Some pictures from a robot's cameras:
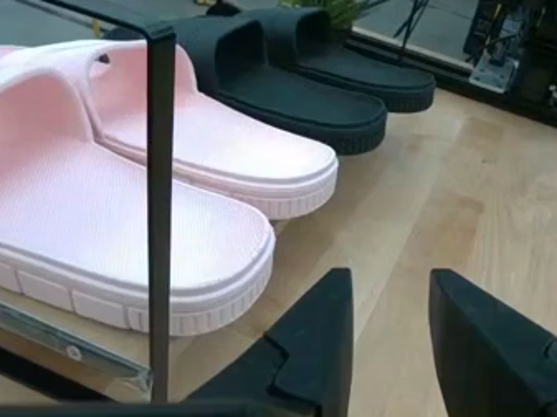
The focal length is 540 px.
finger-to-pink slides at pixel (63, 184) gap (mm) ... 206
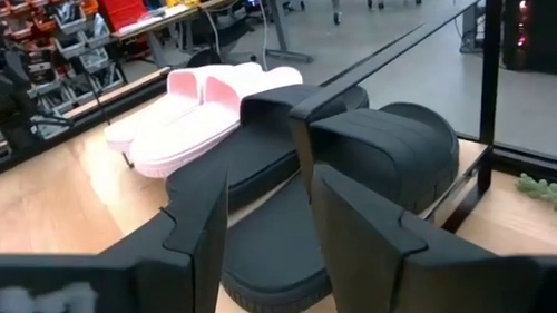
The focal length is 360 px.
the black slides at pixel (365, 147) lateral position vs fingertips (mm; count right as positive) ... 84
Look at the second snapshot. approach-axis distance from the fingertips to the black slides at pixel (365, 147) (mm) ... 139
